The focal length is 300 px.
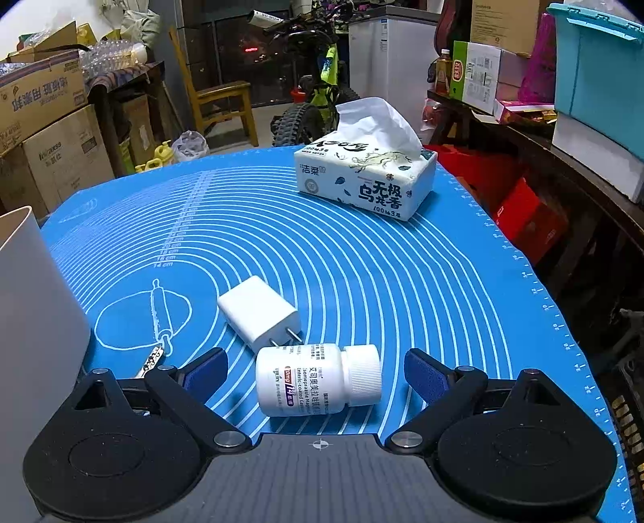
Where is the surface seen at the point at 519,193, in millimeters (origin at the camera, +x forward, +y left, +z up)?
(606, -494, 225)

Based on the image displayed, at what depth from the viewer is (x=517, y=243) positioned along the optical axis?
0.626 meters

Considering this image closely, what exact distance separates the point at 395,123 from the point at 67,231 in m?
0.473

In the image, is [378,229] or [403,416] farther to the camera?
[378,229]

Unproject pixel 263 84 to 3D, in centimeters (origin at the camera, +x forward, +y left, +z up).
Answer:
(246.6, 56.1, 196.3)

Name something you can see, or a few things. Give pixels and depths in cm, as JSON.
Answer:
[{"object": "white charger plug", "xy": [258, 312], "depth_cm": 18.2}, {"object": "blue mat", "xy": [362, 274], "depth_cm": 23.4}, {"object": "small key", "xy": [153, 358], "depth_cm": 17.9}, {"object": "tissue pack", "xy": [366, 181], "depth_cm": 27.2}, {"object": "white pill bottle", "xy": [318, 380], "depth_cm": 13.5}]

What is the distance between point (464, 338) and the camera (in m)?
0.185

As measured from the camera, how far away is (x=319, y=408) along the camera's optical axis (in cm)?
13.7

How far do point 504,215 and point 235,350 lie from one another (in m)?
0.755

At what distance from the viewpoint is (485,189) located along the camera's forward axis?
799 mm

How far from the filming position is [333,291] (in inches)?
8.78

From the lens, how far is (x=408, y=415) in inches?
5.98

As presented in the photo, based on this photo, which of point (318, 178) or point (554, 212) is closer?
point (318, 178)

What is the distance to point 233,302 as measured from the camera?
19.0 cm

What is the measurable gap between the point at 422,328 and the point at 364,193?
0.492 feet

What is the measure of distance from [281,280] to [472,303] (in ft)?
0.486

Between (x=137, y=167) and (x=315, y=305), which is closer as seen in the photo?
(x=315, y=305)

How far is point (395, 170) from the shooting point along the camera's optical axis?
10.01 inches
